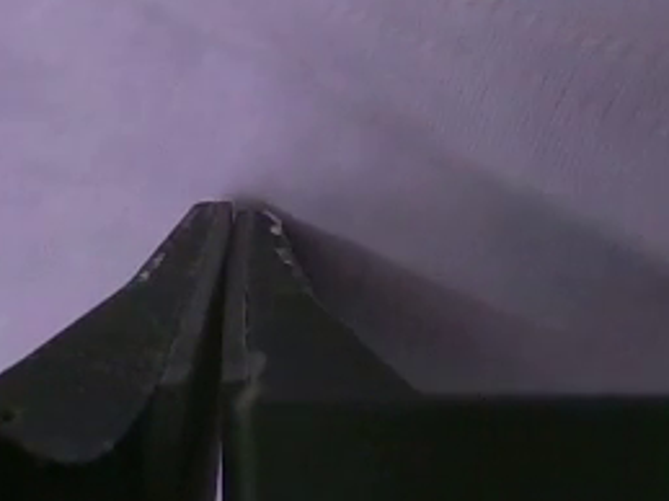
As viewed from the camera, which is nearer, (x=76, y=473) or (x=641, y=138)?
(x=76, y=473)

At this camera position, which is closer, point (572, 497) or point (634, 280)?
point (572, 497)

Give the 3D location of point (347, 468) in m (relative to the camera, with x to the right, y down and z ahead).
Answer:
(0.000, 0.007, 0.034)

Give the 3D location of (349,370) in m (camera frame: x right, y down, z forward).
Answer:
(0.001, 0.010, 0.088)

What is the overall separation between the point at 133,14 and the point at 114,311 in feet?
0.23

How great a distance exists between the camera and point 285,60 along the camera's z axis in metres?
0.15

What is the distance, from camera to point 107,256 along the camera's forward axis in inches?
7.02

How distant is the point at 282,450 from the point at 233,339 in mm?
63

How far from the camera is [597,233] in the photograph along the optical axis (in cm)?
13.2

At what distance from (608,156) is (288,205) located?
1.97 inches

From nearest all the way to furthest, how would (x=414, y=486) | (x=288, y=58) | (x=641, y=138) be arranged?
(x=414, y=486), (x=641, y=138), (x=288, y=58)

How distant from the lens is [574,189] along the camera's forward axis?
130mm

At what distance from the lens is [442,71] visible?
0.13 meters

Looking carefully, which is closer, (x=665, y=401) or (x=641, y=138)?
(x=665, y=401)

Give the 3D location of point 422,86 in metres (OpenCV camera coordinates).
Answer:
(0.012, -0.022, 0.134)

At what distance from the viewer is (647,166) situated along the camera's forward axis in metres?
0.12

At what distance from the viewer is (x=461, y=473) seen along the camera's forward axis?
34 millimetres

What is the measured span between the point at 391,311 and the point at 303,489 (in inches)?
4.67

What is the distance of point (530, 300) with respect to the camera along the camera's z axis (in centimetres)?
14.1

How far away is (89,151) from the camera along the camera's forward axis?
17.3 cm

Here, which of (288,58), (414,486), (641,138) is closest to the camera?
(414,486)

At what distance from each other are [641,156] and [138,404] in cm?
7.3
